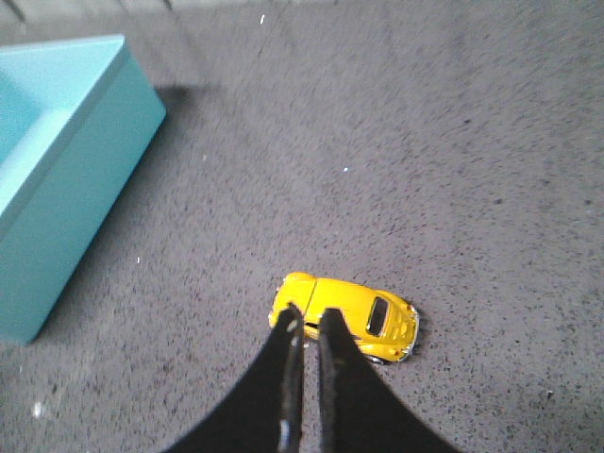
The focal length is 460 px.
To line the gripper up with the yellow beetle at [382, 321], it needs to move 53 mm to the right.
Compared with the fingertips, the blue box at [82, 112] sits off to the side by 202 mm to the left.
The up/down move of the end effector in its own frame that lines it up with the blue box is 9 mm up.
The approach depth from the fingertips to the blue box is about 343 mm.
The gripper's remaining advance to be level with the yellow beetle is 163 mm.
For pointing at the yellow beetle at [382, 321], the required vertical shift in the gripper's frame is down.
